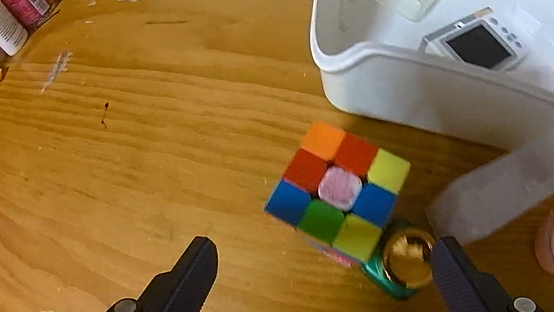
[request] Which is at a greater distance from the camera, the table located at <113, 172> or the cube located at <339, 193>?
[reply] the table
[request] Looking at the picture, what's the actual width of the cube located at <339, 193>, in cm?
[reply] 5.3cm
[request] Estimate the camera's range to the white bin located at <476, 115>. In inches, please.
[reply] 6.7in
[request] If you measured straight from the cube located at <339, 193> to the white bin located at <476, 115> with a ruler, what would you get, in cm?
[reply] 9.7cm
